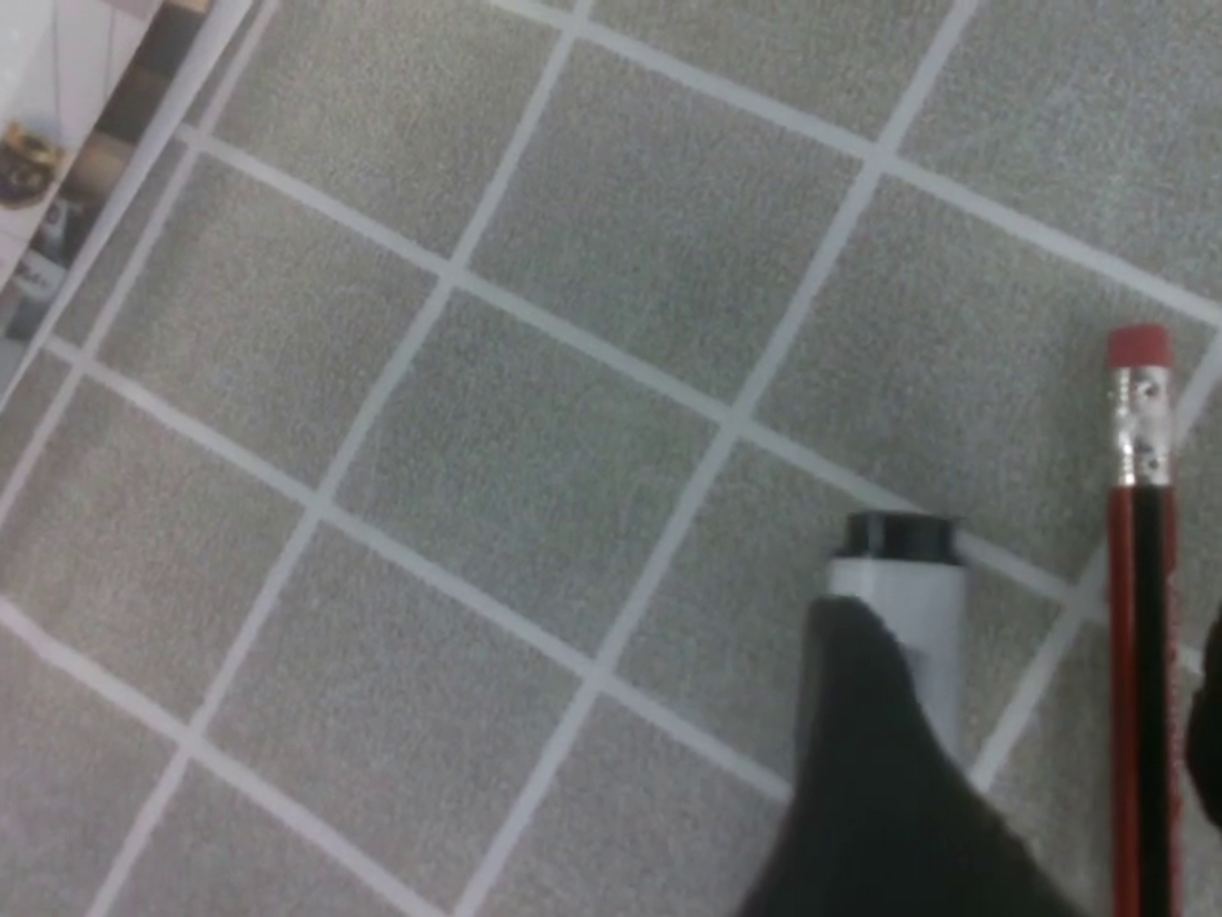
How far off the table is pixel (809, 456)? Approximately 0 millimetres.
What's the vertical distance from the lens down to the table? Approximately 155 millimetres.
